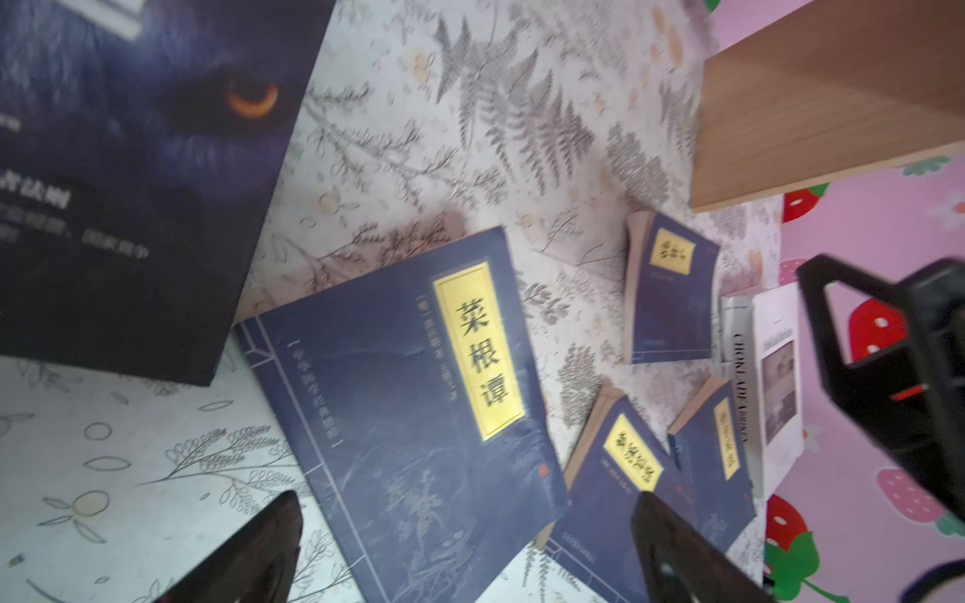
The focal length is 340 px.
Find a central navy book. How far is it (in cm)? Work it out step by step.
Pixel: (393, 365)
Endpoints: (307, 479), (540, 392)
Apparent size = √((540 − 307)² + (479 − 392)²) = 249 px
Actual size ≈ 13.0 cm
Distance = focal length × actual size ÷ apparent size = 340 × 13.0 ÷ 249 = 17.8 cm
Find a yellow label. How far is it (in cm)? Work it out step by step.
Pixel: (467, 292)
Endpoints: (460, 271), (505, 427)
Apparent size = √((505 − 460)² + (427 − 271)²) = 162 px
Actual size ≈ 9.1 cm
Distance = focal length × actual size ÷ apparent size = 340 × 9.1 ÷ 162 = 19.1 cm
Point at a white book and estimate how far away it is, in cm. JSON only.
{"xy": [759, 312], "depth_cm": 43.2}
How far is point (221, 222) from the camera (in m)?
0.123
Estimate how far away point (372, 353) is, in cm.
16.2
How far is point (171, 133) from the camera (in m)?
0.116
